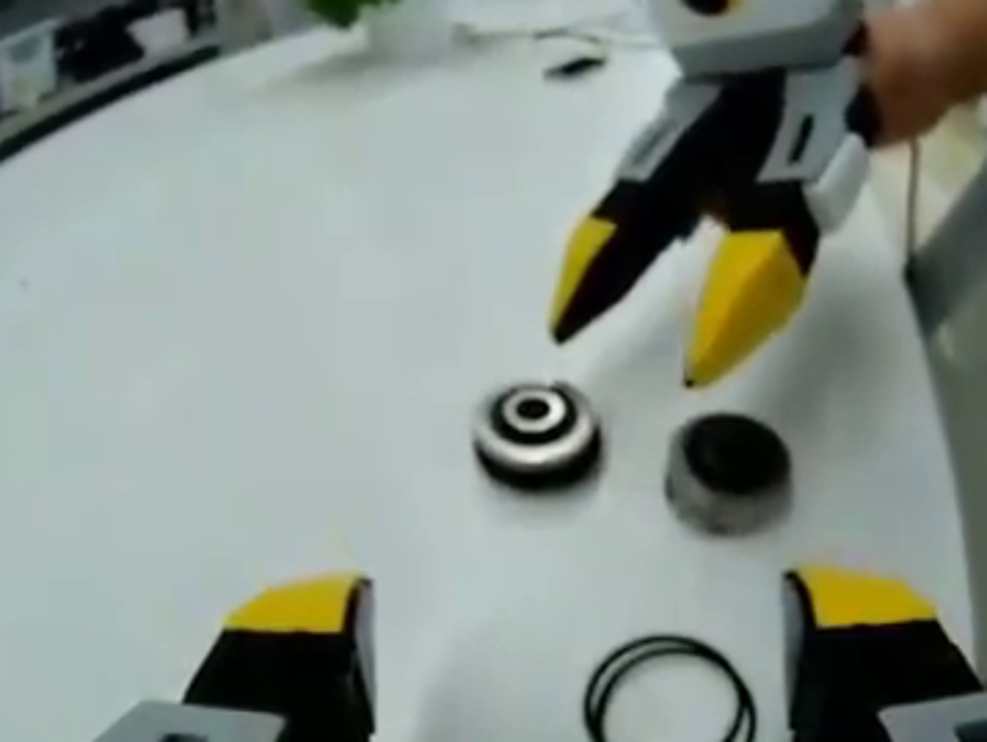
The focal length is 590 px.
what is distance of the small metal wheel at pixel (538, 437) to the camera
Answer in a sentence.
The picture puts the small metal wheel at pixel (538, 437) at a depth of 189 mm.
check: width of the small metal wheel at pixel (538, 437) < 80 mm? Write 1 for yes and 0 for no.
1
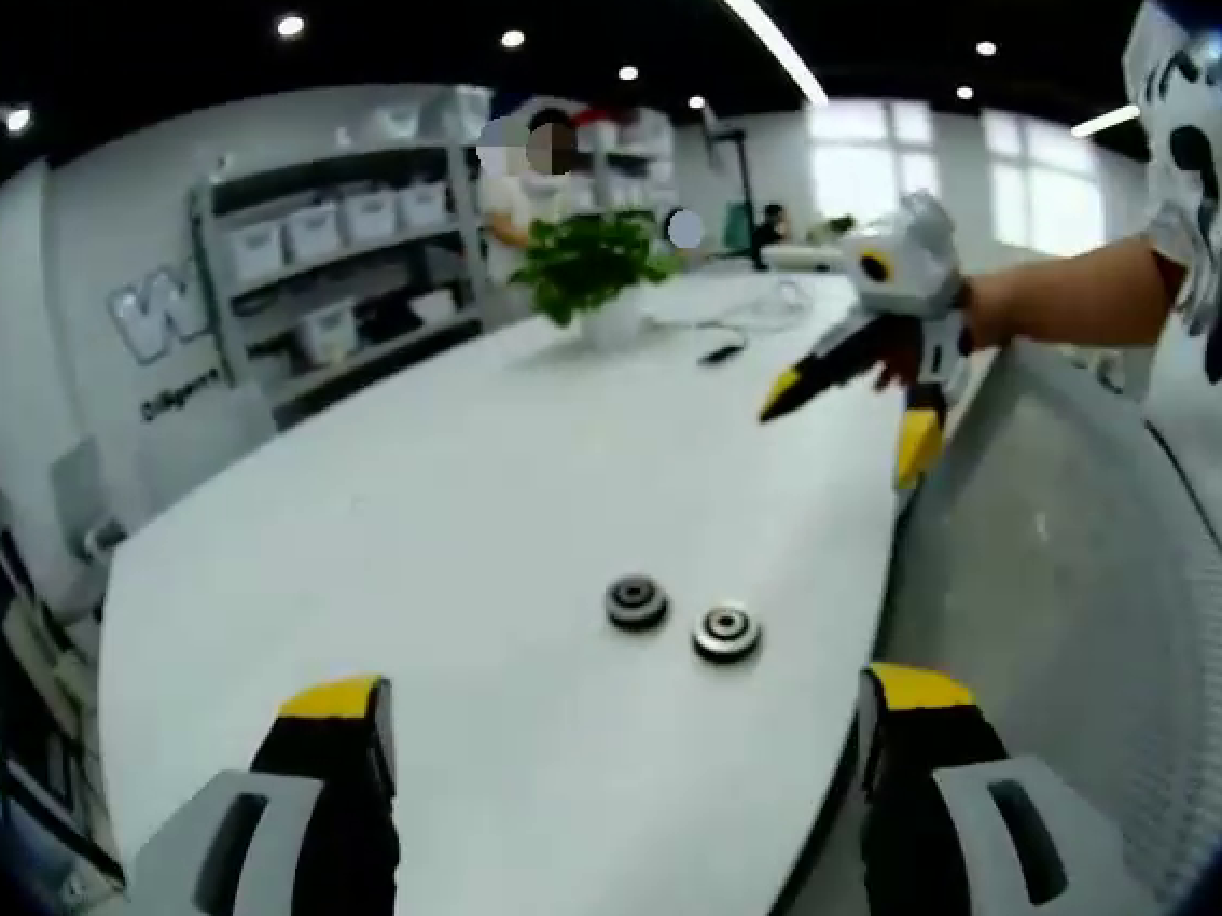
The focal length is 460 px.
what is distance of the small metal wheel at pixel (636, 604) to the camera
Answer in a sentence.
The picture puts the small metal wheel at pixel (636, 604) at a depth of 301 mm.
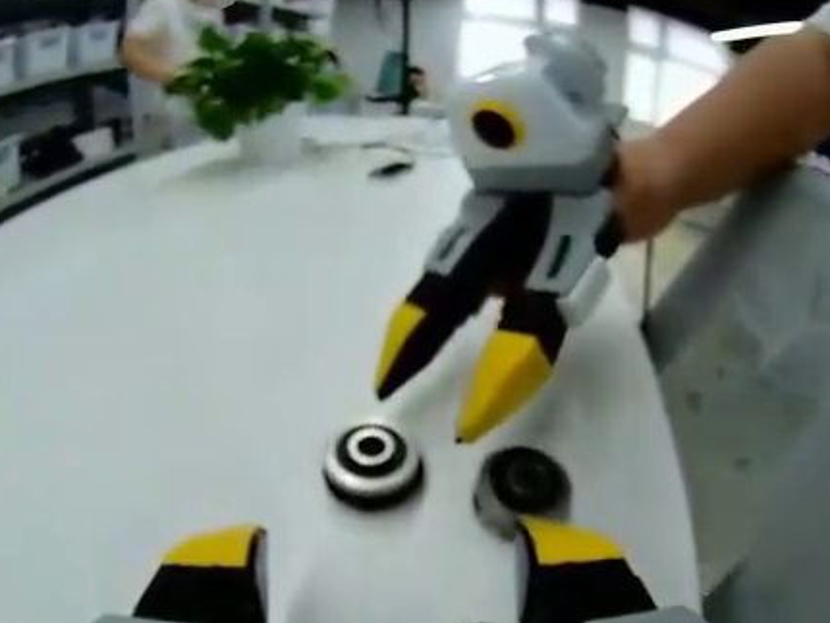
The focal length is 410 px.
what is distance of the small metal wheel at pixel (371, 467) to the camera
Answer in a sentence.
The picture puts the small metal wheel at pixel (371, 467) at a depth of 162 mm.
